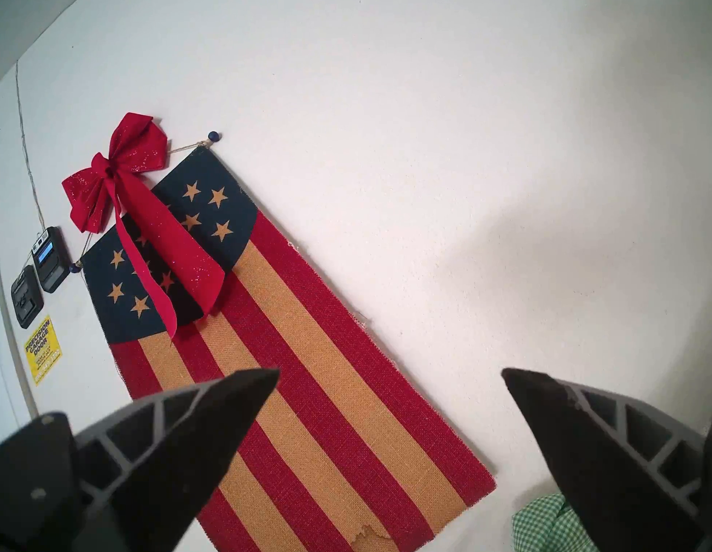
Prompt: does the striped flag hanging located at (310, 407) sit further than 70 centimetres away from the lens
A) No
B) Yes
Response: A

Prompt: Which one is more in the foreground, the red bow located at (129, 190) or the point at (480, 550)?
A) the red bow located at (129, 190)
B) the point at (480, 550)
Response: B

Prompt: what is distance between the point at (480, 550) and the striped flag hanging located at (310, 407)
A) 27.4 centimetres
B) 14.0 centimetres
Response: A

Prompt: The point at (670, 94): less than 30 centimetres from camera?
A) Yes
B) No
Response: B

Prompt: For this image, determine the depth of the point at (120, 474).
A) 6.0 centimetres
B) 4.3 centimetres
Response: A

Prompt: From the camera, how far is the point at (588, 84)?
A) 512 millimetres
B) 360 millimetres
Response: A

